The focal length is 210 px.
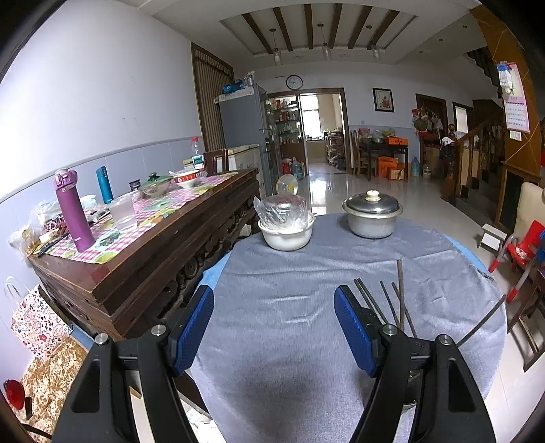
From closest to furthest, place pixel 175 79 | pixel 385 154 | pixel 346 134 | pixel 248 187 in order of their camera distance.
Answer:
1. pixel 248 187
2. pixel 175 79
3. pixel 385 154
4. pixel 346 134

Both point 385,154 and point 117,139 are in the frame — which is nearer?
point 117,139

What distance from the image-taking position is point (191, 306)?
0.091 m

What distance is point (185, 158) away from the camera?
204.1 cm

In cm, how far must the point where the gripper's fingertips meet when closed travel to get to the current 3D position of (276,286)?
39.4

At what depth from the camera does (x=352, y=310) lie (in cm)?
8.7

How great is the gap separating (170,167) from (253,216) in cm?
129.0

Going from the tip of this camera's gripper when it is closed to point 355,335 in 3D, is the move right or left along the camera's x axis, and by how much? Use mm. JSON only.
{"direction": "right", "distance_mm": 37}

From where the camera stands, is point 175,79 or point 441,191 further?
point 441,191

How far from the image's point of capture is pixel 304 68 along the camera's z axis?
3543mm

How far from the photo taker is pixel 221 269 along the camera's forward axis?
604mm

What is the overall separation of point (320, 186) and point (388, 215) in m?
3.212

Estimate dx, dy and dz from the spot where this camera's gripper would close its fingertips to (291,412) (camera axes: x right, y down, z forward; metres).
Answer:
(0.030, 0.234, 0.097)

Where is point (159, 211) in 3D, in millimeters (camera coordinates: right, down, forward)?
(-334, -67, 557)

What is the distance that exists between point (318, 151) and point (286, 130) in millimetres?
932

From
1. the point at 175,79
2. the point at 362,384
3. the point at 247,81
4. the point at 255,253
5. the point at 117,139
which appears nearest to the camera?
the point at 362,384

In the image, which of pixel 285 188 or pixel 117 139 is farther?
pixel 285 188

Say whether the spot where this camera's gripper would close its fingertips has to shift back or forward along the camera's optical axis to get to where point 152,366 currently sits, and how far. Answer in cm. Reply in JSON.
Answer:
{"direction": "back", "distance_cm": 7.7}

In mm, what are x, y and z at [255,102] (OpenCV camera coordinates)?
(-242, -1896, 2579)

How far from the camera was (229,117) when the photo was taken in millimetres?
2750

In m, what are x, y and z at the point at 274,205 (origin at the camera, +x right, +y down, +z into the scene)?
(0.008, -0.082, 0.611)

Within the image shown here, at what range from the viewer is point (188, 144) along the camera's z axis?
2084 mm

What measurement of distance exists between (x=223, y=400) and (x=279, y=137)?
15.824ft

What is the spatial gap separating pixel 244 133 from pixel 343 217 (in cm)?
256.0

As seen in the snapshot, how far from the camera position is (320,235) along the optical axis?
2.339 feet

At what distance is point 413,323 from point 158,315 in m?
0.550

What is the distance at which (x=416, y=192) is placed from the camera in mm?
2863
